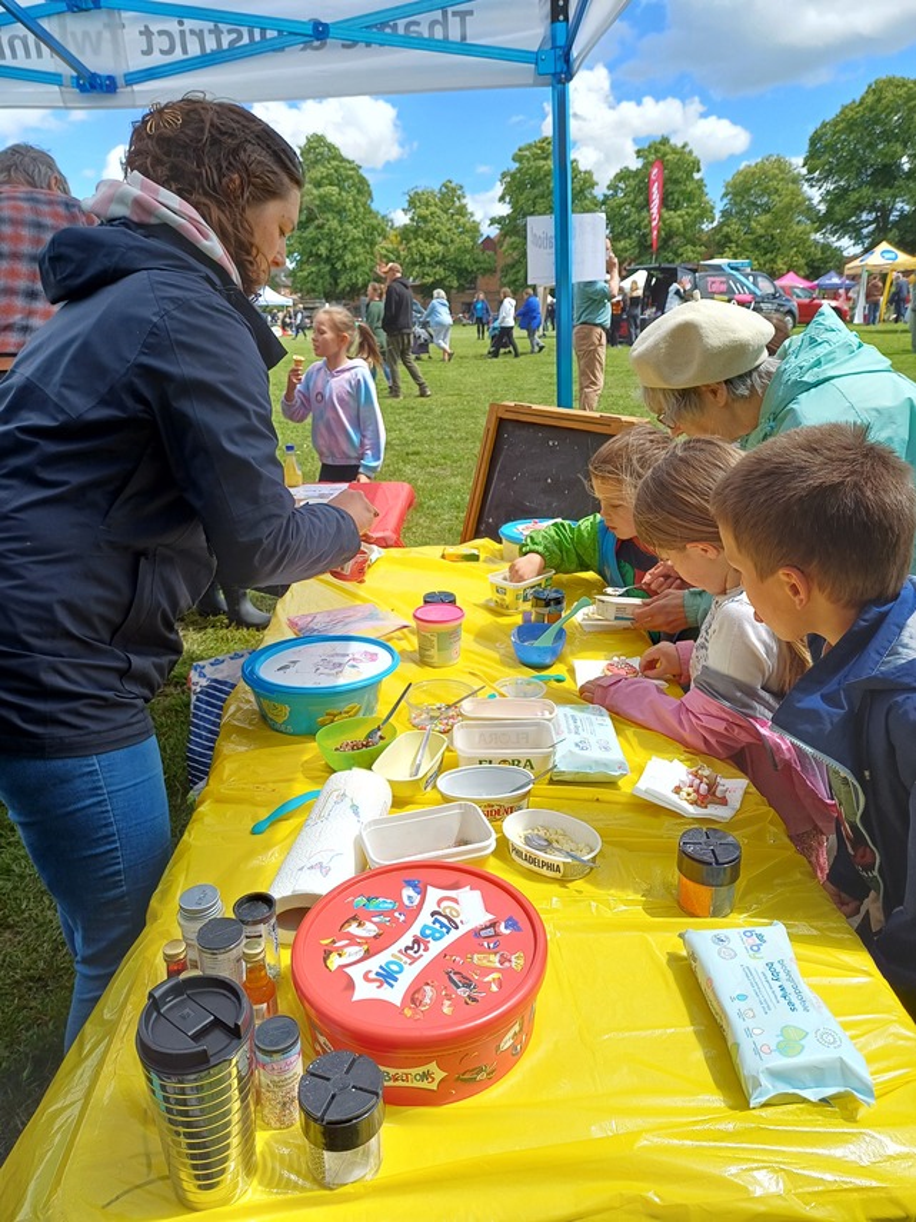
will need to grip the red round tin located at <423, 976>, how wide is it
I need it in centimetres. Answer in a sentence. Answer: To fit around the red round tin located at <423, 976>, the fingers should spread 21.7 centimetres.
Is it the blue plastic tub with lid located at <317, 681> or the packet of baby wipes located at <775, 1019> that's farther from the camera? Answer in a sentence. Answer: When the blue plastic tub with lid located at <317, 681> and the packet of baby wipes located at <775, 1019> are compared by camera distance, the farther is the blue plastic tub with lid.
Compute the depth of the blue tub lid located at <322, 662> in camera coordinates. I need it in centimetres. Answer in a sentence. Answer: The blue tub lid located at <322, 662> has a depth from the camera of 147.1 centimetres.
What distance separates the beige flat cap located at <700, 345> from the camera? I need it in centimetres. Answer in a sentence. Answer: The distance from the camera to the beige flat cap located at <700, 345> is 168.3 centimetres.
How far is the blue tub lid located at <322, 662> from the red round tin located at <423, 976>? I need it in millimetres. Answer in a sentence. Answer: The blue tub lid located at <322, 662> and the red round tin located at <423, 976> are 658 millimetres apart.
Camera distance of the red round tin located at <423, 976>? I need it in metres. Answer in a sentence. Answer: The estimated depth of the red round tin located at <423, 976> from the camera is 0.885 metres.
